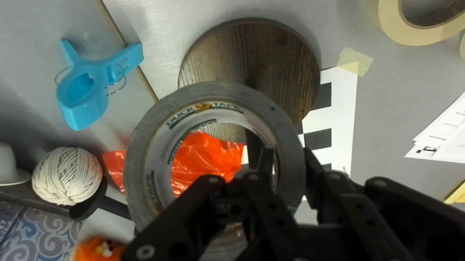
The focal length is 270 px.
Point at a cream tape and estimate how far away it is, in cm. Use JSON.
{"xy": [354, 62], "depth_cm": 31.6}
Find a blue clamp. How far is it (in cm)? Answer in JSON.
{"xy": [83, 94], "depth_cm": 23.0}
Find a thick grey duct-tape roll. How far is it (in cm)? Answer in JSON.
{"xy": [209, 102], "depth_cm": 16.4}
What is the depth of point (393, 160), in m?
0.44
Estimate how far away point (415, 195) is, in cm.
11.0
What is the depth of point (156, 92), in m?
0.34
